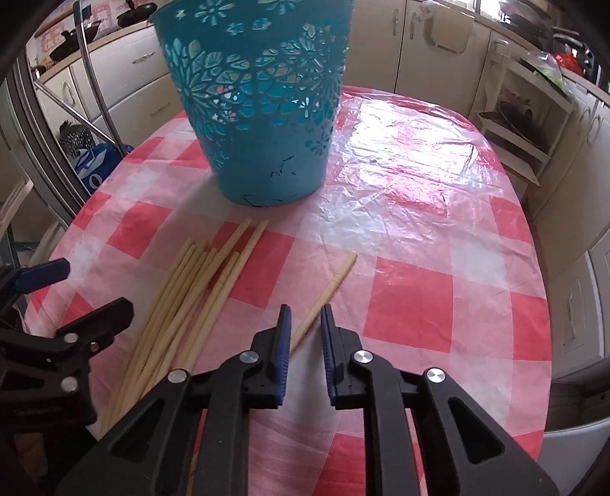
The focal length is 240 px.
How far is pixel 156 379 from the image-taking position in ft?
0.335

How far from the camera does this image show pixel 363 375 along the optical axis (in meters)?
0.072

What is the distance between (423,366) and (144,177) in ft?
1.005

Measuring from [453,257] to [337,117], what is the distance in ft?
0.734

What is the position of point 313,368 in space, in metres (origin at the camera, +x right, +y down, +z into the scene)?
(0.003, 0.059, 0.113)

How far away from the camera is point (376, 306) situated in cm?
13.1

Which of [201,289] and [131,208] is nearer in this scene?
[201,289]

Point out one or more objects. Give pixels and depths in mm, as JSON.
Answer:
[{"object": "checked tablecloth", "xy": [412, 305], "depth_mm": 130}]

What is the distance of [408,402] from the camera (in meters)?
0.065

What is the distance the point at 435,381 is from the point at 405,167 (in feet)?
0.658

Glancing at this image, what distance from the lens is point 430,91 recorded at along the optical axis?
0.746m

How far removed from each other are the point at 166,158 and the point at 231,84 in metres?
0.188

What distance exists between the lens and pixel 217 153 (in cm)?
13.7

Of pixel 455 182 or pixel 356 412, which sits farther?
pixel 455 182

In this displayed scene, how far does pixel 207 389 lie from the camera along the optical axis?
0.220 feet

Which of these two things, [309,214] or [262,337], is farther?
[309,214]

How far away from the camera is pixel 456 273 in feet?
0.460

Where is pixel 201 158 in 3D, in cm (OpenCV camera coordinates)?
(-11.4, -10.4, 21.9)
